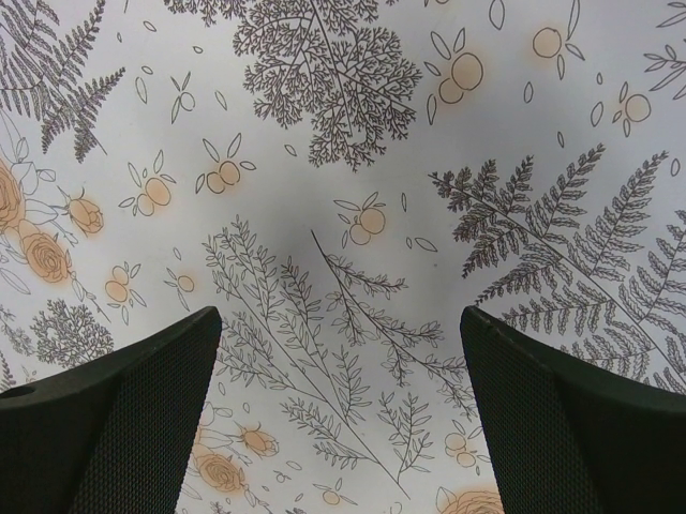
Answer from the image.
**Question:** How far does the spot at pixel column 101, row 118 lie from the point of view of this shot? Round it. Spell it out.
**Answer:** seven inches

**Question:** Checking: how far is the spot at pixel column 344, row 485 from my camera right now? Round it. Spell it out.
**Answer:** eight inches

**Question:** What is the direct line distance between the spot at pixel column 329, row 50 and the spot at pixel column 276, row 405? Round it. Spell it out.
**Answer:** six inches

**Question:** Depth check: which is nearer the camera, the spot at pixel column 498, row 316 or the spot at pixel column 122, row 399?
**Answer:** the spot at pixel column 122, row 399

